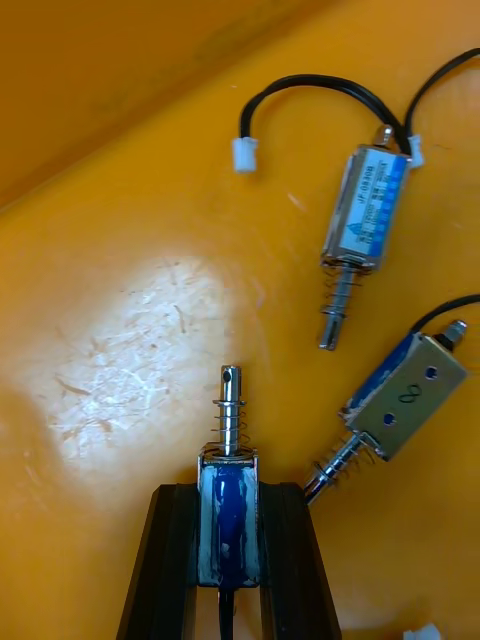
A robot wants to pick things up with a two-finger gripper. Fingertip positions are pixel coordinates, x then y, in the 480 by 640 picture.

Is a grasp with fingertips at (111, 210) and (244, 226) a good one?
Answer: No

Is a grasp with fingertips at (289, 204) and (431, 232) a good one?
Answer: Yes

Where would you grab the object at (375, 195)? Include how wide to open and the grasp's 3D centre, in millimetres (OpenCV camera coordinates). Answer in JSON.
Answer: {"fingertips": [[283, 237], [415, 273]], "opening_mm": 37, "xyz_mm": [32, -15, 108]}

